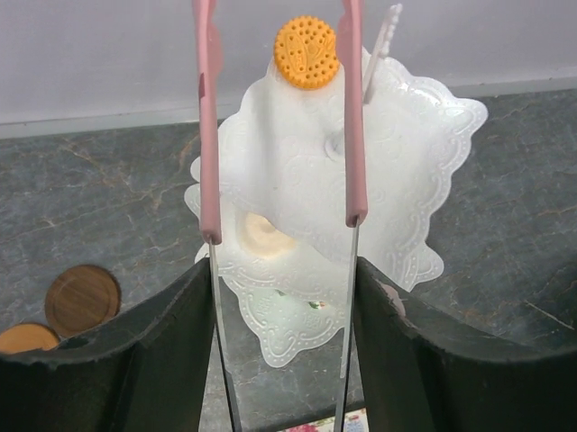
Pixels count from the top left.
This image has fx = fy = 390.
<question>Would the part of the white stand at pixel (423,135) survive a crop that discards the right half of the image?
(a) yes
(b) no</question>
<answer>b</answer>
<question>Which half of the photo should I crop off to keep the part of the white stand at pixel (423,135), right or left?
(a) right
(b) left</question>
<answer>b</answer>
